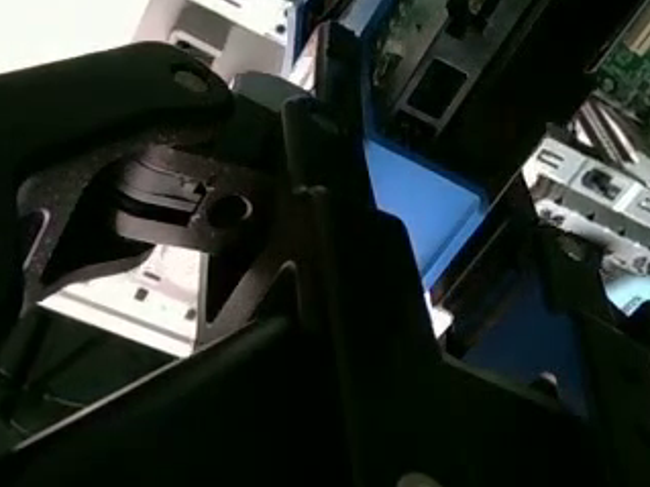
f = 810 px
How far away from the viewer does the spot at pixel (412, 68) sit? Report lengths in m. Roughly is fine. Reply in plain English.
Seen from the camera, the spot at pixel (412, 68) lies at a depth of 0.14 m.
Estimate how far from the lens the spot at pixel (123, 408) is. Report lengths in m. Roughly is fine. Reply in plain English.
The spot at pixel (123, 408) has a depth from the camera of 0.07 m.
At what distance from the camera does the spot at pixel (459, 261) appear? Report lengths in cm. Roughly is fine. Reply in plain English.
The spot at pixel (459, 261) has a depth from the camera of 14 cm.
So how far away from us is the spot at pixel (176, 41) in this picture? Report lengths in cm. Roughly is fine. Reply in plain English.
The spot at pixel (176, 41) has a depth from the camera of 44 cm.
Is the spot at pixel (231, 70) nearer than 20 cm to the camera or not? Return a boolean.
false
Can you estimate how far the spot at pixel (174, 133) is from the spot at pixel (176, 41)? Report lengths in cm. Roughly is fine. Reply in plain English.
The real-world distance between the spot at pixel (176, 41) and the spot at pixel (174, 133) is approximately 35 cm.
